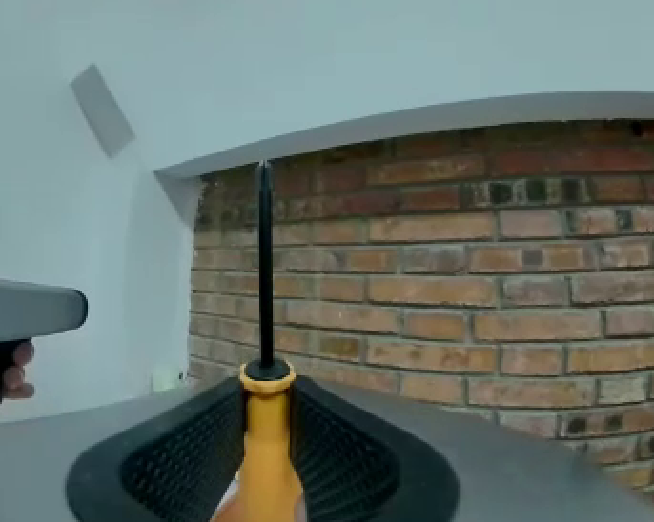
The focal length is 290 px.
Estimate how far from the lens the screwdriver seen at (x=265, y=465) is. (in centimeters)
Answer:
10.4 cm
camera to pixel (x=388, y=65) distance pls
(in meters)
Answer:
0.429 m
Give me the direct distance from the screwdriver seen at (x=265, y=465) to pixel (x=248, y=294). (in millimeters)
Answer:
580 mm
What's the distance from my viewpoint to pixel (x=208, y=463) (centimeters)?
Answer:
7.9 cm
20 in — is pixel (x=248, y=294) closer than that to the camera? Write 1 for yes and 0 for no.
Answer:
0
